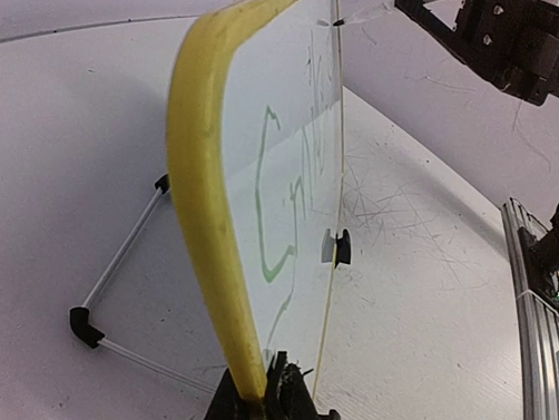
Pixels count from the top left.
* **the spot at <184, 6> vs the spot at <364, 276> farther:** The spot at <184, 6>
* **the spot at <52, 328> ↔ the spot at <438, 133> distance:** 0.74m
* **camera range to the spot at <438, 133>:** 0.72m
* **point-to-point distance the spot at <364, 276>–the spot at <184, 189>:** 0.32m
